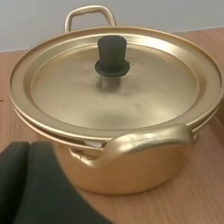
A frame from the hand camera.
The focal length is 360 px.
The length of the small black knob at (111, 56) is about 1.3 inches.
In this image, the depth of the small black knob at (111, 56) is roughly 10.8 inches.
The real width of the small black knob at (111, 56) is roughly 0.8 inches.
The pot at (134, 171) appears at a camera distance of 9.6 inches.
